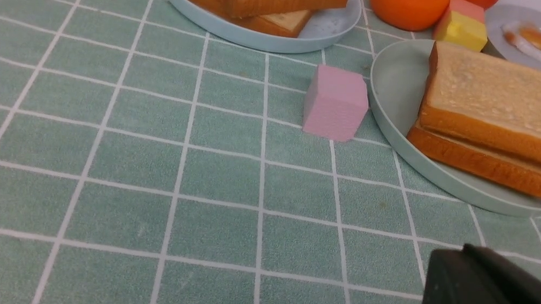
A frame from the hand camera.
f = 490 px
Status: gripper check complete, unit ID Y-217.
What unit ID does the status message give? Unit ID Y-217
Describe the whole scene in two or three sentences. A green surface with a white grid pattern fills most of the view, with plates of toasted bread near the top and right. A pink block stands between them, and an orange object and a yellow block are near the top edge. A dark shape, probably part of the gripper, shows in the lower right corner.
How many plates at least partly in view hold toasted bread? Two plates hold toasted bread.
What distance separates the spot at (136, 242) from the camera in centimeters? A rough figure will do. About 24 cm.
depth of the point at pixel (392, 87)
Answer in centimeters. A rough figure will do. About 39 cm from the camera.
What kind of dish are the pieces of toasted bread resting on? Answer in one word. Plate
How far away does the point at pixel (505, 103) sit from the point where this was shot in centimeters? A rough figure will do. It's roughly 33 cm from the lens.
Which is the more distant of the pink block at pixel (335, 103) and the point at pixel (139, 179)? The pink block, it's more distant.
